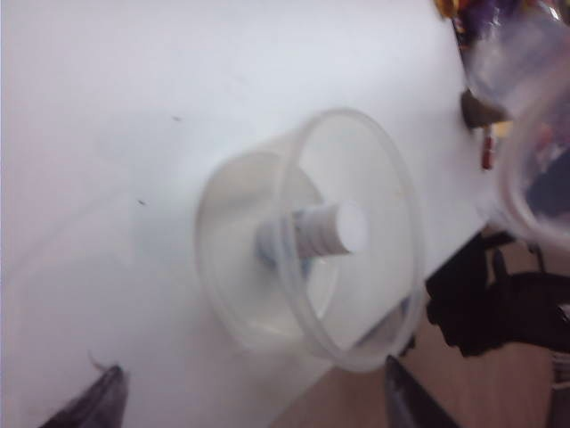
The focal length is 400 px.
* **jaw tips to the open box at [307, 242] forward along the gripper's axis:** 139 mm.
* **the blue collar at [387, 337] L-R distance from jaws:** No blue collar in view.
